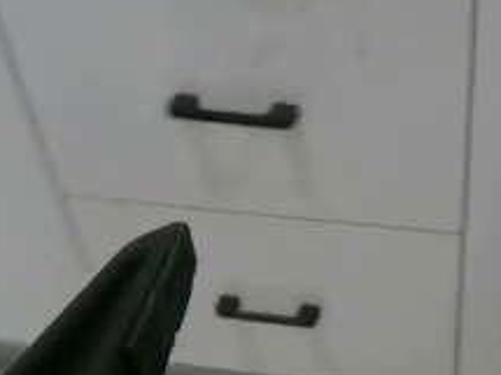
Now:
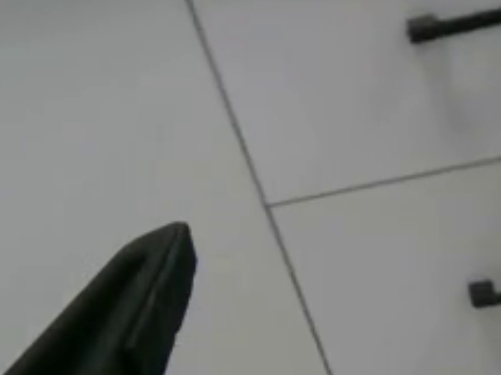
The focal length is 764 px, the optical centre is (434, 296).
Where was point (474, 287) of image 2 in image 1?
[179, 98]
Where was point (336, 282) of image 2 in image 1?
[49, 55]
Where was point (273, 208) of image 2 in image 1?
out of view
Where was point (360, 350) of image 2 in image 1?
[75, 134]
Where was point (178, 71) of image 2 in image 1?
out of view
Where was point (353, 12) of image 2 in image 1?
out of view
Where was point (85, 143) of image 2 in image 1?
out of view
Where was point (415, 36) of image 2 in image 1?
out of view
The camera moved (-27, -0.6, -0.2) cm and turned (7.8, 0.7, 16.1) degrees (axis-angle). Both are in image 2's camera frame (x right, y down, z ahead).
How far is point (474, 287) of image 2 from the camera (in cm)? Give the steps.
In image 1: (179, 98)
Lens distortion: small
Corrected for the turn = (179, 98) rotated by (-7.8, -0.7, -16.1) degrees = (144, 282)
Shift in x = 144 - 474 = -330 px
Pixels from centre = 144 - 434 = -290 px
Depth = (focal length * move right - pixels from centre * move ahead) / shift = (764 * (-27) - (-290) * (-0.2)) / (-330) = (-20628 - 58) / (-330) = -20686 / (-330) = 62.7 cm
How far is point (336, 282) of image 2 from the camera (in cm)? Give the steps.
In image 1: (49, 55)
Lens distortion: small
Corrected for the turn = (49, 55) rotated by (-7.8, -0.7, -16.1) degrees = (10, 277)
Shift in x = 10 - 336 = -326 px
Pixels from centre = 10 - 434 = -424 px
Depth = (focal length * move right - pixels from centre * move ahead) / shift = (764 * (-27) - (-424) * (-0.2)) / (-326) = (-20628 - 84.8) / (-326) = -20712.8 / (-326) = 63.5 cm
